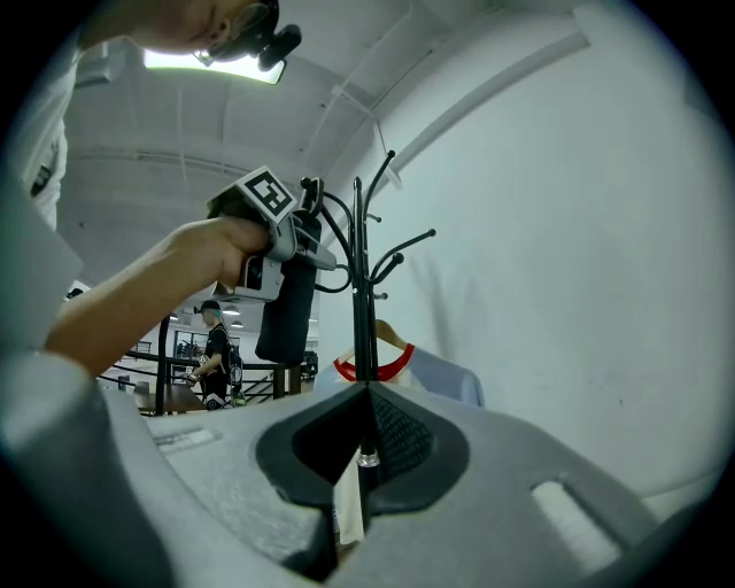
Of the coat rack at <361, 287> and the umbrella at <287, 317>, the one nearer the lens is the umbrella.
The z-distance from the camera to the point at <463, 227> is 55 centimeters.
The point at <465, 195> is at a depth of 55 centimeters.
